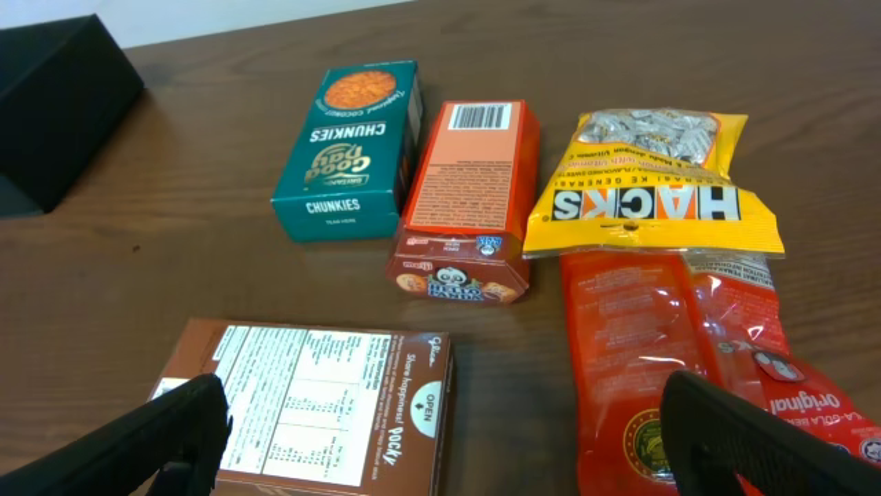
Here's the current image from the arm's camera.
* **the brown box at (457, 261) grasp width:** 70 millimeters
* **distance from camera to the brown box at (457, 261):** 232 millimeters
